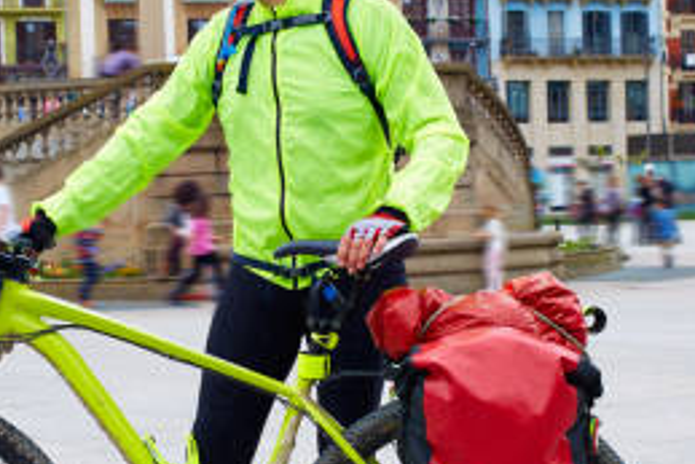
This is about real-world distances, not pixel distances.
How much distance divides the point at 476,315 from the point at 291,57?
0.87 meters

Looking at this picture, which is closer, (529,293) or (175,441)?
(529,293)

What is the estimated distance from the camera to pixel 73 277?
2152 cm

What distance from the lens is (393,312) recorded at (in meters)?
3.63

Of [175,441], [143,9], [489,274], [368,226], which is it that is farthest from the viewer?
[143,9]

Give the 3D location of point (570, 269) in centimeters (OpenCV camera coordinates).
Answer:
(312, 53, 2483)

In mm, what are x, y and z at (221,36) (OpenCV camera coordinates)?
(-303, -470, 4232)

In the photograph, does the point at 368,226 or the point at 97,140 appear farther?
the point at 97,140

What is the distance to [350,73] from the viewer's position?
160 inches

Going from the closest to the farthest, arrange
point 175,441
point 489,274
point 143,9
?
point 175,441 → point 489,274 → point 143,9

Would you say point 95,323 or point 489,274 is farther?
point 489,274

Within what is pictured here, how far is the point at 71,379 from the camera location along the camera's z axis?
384 cm

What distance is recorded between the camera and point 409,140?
4.01 m

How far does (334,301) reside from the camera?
3.75 m

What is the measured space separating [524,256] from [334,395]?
1831 cm

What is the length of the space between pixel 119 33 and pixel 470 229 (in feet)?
163

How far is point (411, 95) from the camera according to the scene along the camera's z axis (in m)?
4.02

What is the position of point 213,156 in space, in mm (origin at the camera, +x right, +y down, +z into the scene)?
(-1754, -982, 23001)

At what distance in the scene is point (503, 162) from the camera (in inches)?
1016

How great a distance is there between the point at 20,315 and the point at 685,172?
7801 cm

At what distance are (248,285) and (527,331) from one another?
84cm

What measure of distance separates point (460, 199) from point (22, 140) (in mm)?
5945

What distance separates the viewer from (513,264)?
2206 centimetres
